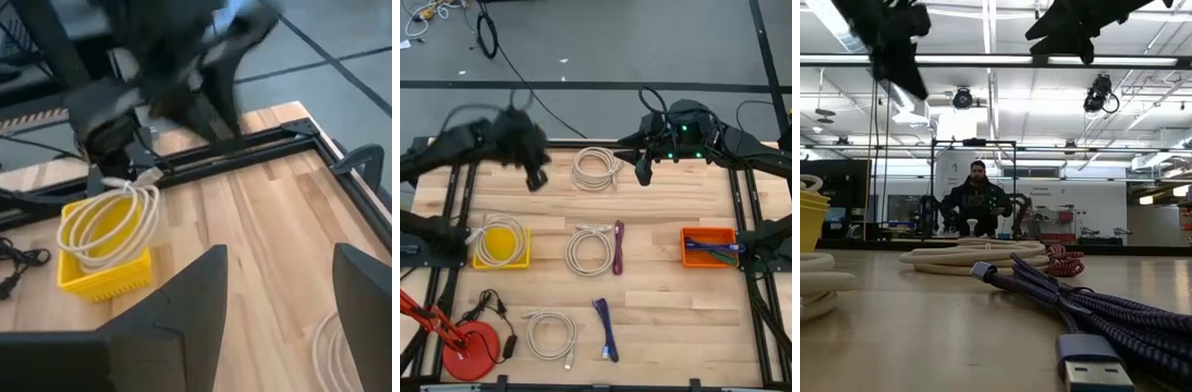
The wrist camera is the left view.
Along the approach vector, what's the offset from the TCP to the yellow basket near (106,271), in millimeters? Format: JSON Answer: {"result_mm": 285}
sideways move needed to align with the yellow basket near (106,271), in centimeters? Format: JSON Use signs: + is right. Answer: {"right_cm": -19.1}
